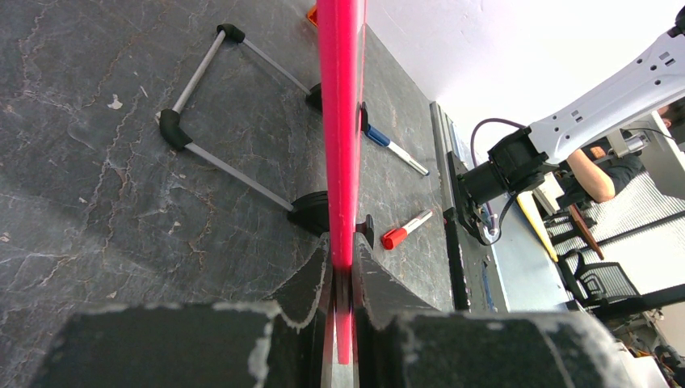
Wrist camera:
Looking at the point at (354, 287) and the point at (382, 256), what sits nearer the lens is the point at (354, 287).
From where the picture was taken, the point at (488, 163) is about 58.6 cm away.
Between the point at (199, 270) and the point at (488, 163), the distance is 51.9 cm.
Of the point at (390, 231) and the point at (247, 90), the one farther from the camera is the point at (390, 231).
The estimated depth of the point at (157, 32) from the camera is 24.1 cm.
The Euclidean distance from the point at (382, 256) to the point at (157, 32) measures 24.8 cm.
